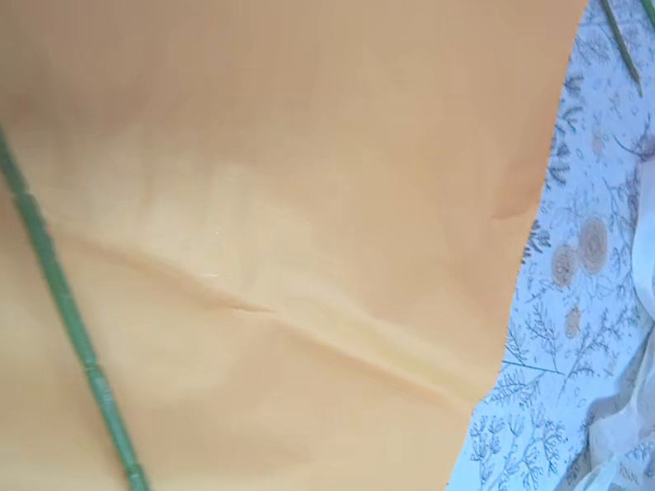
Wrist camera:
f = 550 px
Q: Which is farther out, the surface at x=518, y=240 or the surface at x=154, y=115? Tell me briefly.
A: The farther one is the surface at x=518, y=240.
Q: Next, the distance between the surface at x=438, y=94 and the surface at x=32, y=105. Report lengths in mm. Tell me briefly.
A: 179 mm
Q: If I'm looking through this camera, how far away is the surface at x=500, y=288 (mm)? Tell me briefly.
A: Around 299 mm.
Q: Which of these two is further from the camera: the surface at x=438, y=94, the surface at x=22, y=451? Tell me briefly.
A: The surface at x=438, y=94, I'd say.
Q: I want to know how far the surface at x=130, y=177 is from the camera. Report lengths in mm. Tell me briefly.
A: About 199 mm.
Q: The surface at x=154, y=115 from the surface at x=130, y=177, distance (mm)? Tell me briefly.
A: Somewhere around 22 mm.
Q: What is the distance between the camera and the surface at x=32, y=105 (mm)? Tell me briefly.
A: I'd estimate 184 mm.
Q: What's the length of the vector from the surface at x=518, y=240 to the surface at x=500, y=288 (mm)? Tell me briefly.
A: I'd say 31 mm.
